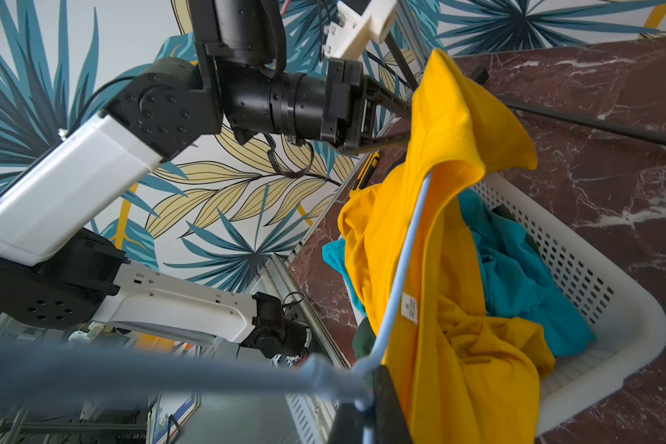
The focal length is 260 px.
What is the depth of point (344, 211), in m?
0.46
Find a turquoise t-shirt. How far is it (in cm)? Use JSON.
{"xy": [517, 274], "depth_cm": 29.1}
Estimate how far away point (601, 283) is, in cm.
25.3
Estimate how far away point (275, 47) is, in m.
0.24
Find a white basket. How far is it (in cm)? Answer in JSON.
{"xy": [605, 322], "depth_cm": 27.0}
